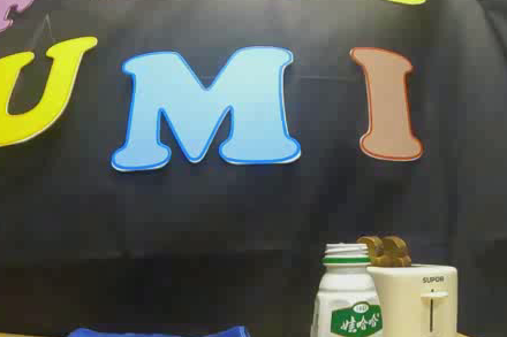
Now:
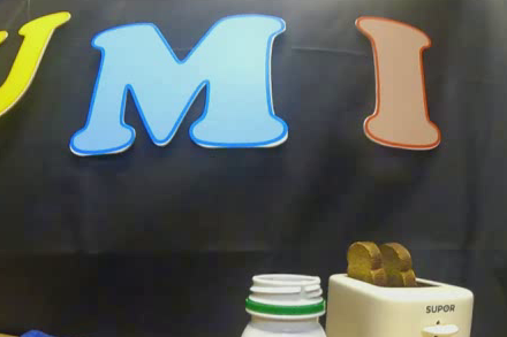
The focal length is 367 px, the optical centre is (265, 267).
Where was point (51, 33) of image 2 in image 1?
[80, 57]
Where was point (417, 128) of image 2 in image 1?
[403, 142]
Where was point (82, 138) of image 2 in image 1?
[122, 156]
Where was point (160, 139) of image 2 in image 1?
[194, 157]
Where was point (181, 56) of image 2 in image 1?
[206, 84]
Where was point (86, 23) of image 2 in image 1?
[113, 49]
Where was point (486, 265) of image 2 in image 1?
[466, 253]
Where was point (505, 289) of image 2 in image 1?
[484, 273]
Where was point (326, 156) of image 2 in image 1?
[330, 168]
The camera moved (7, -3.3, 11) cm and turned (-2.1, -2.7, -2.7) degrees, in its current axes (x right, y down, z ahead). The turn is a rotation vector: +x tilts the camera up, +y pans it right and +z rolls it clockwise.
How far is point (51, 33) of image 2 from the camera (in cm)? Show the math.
Match in image 1: (80, 57)
Lens distortion: too large to triangulate
Depth ≈ 48.7 cm
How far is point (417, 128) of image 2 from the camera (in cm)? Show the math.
Match in image 1: (403, 142)
Lens distortion: too large to triangulate
Depth ≈ 55.4 cm
